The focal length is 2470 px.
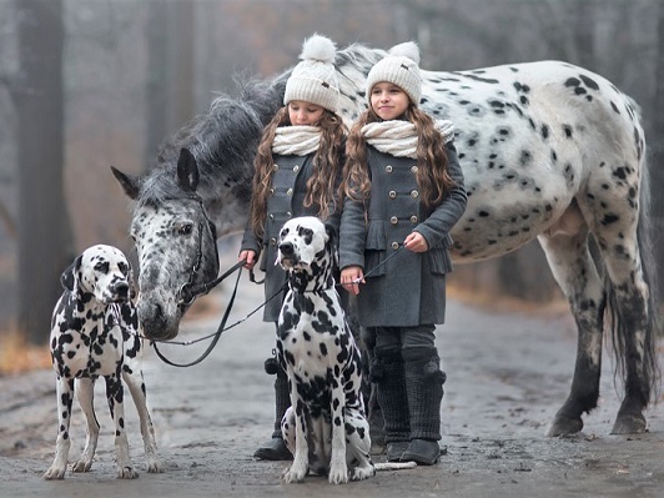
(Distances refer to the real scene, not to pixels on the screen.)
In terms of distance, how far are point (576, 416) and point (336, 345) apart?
524cm

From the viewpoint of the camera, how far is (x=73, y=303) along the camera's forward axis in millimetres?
11523

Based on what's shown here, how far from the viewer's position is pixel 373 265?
12455 millimetres

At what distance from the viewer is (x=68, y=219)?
28.7 metres

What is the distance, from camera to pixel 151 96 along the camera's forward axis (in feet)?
147

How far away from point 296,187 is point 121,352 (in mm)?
1485

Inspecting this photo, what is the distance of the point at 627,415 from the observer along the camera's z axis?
15835 millimetres

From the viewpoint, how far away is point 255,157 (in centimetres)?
1360

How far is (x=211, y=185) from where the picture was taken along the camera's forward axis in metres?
13.7

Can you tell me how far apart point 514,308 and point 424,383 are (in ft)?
99.1

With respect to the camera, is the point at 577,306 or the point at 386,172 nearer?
the point at 386,172

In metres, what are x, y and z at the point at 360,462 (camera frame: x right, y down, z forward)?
(0.13, 1.01, 11.63)

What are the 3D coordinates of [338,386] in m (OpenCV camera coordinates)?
(0.03, 0.63, 11.27)

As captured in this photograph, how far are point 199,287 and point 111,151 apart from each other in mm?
64264

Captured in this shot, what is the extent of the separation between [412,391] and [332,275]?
4.13 ft

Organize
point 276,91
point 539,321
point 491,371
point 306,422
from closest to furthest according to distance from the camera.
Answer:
1. point 306,422
2. point 276,91
3. point 491,371
4. point 539,321

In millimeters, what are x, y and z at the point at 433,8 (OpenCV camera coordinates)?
(1740, -4121, 42201)

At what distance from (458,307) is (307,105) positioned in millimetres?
31818

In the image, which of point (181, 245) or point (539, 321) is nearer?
point (181, 245)

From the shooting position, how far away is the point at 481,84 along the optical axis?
1595 centimetres

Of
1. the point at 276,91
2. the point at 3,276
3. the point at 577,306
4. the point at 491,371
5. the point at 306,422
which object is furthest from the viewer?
the point at 3,276

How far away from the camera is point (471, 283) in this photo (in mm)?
51867

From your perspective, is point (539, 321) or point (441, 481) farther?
point (539, 321)
